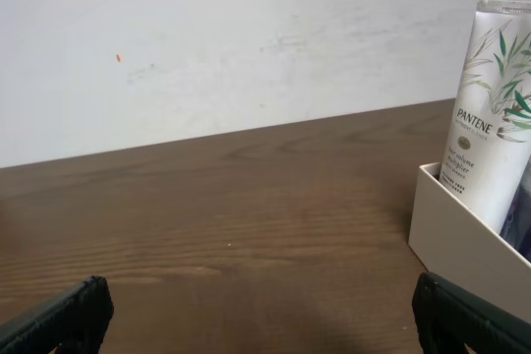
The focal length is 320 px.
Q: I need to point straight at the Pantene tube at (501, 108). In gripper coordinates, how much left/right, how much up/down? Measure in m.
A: It's 0.151 m right and 0.025 m up.
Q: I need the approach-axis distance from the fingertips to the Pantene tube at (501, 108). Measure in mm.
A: The Pantene tube at (501, 108) is 122 mm ahead.
